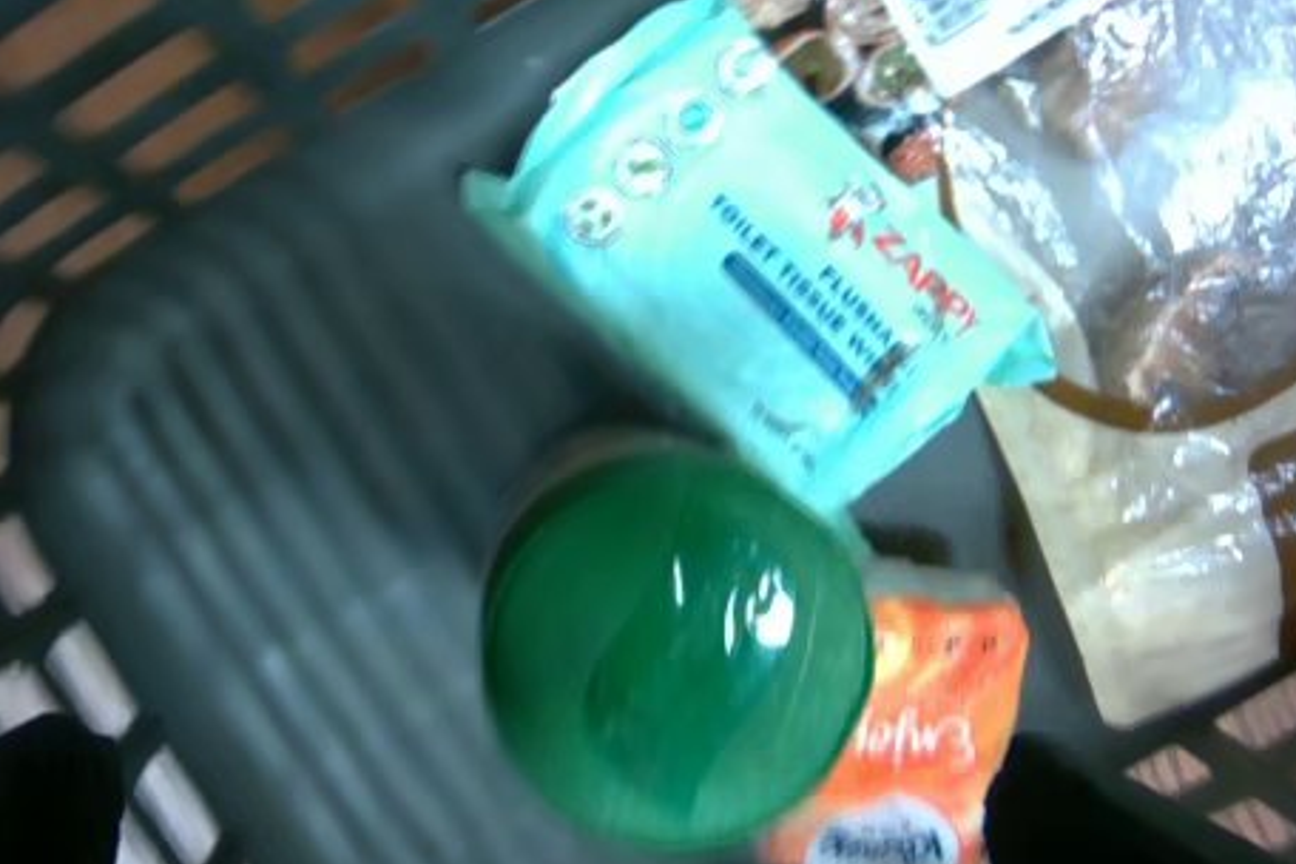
When a scanner sweeps this picture from top to bottom, does it reach the green wipes pack earlier than the printed packet seen at column 888, row 828?
yes
Turning the camera which way, right or left, would succeed in moving the printed packet seen at column 888, row 828 toward the centre of the frame?
right
If this photo were flipped upside down, would the printed packet seen at column 888, row 828 appear above the green wipes pack?
yes
